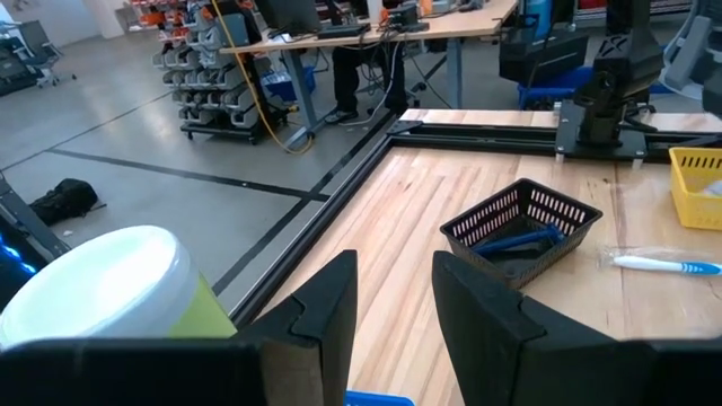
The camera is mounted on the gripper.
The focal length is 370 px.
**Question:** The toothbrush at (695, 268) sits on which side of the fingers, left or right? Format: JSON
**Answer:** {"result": "right"}

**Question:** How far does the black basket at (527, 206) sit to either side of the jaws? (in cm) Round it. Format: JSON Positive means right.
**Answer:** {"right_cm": 21}

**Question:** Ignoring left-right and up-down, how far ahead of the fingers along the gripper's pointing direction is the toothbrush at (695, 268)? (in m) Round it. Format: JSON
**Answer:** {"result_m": 0.25}

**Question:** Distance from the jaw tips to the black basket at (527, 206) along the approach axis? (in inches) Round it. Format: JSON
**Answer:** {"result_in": 15}

